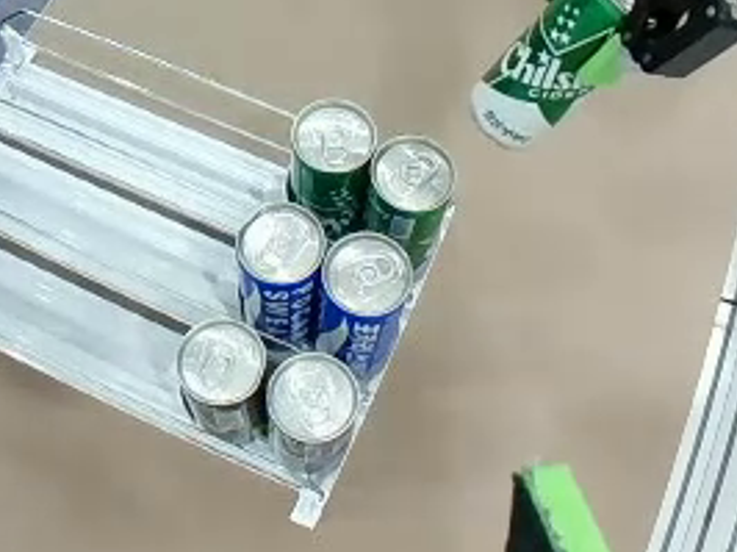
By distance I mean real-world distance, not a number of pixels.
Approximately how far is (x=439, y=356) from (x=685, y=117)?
298 mm

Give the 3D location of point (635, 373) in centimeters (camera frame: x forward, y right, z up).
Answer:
(71.1, 19.5, -7.2)

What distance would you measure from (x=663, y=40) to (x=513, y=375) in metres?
0.300

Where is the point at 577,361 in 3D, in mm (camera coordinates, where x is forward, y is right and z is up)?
(711, 151, -63)

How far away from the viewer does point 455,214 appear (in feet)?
2.444

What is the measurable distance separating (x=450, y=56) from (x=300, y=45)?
4.81 inches

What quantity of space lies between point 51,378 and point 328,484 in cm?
20.7

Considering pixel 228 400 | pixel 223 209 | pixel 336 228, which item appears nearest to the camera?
pixel 228 400

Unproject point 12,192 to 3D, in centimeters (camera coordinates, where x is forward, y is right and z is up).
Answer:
(71.3, -26.6, 6.0)

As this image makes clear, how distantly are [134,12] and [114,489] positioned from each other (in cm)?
39.1

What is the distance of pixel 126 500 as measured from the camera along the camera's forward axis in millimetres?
645

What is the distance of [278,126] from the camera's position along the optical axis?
29.90 inches

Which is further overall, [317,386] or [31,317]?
[31,317]

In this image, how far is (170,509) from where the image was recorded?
648 mm

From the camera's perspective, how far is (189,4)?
797 millimetres

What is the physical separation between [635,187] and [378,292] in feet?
0.982

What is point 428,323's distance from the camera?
2.337 ft

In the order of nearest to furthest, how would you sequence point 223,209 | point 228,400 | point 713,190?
point 228,400 → point 223,209 → point 713,190

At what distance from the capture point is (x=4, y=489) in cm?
63.9

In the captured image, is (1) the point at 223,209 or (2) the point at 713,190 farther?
(2) the point at 713,190

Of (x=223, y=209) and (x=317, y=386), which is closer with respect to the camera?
(x=317, y=386)

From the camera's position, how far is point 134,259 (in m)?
0.702

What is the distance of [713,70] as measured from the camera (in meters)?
0.818
